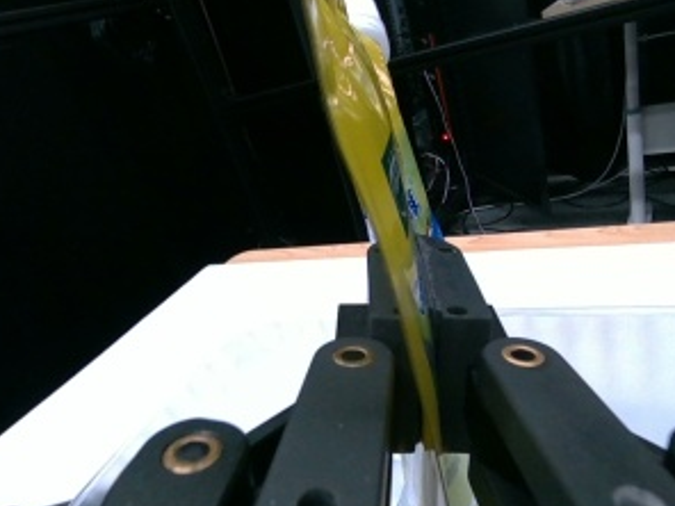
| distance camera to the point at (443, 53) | 105.2cm |
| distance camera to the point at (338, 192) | 152.5cm |
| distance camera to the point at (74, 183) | 116.2cm |
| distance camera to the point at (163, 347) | 45.9cm |
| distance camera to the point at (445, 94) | 186.9cm |
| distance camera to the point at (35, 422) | 42.0cm |
